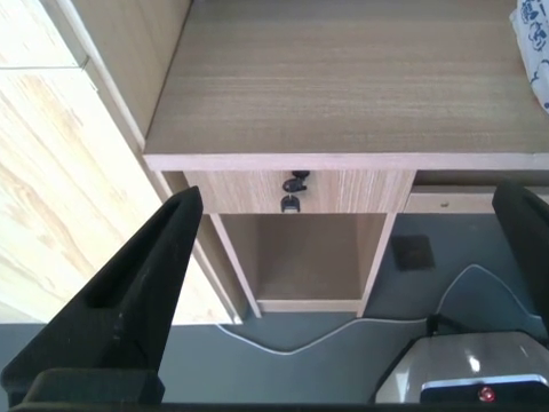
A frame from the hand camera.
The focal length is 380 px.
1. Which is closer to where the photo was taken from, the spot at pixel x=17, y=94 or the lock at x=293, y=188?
The spot at pixel x=17, y=94 is in front.
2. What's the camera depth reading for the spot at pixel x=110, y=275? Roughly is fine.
Close to 94mm.
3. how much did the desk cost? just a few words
can't tell from a photo
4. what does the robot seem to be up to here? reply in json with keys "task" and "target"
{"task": "probably reaching in to open or unlock a drawer", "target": "wooden drawer under the desktop"}
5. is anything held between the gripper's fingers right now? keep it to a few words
no, it's empty
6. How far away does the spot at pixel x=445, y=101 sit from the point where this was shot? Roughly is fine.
Roughly 447mm.
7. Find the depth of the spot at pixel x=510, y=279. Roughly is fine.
Approximately 1016mm.
